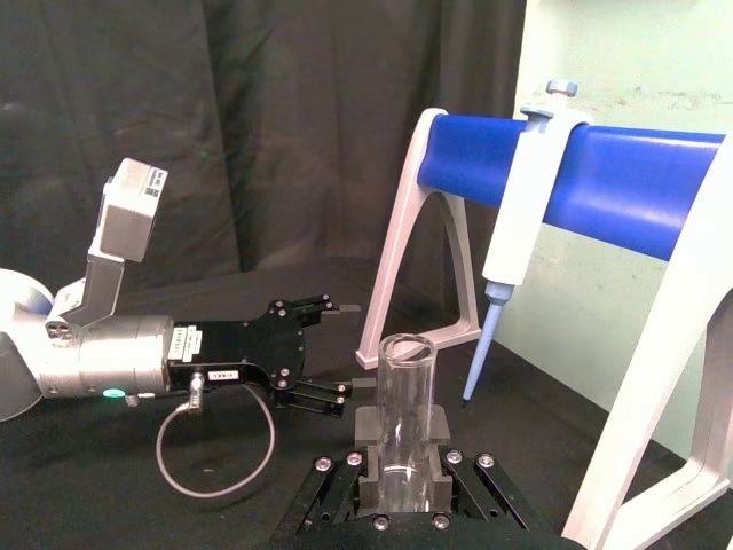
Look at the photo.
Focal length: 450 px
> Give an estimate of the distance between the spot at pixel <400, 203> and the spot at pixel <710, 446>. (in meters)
0.327
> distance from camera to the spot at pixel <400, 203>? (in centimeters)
46.7
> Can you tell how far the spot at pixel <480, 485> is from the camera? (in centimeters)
13.2
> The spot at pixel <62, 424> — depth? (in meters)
0.417
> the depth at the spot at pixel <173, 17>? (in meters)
0.588
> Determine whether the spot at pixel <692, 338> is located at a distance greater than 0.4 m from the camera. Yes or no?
No.
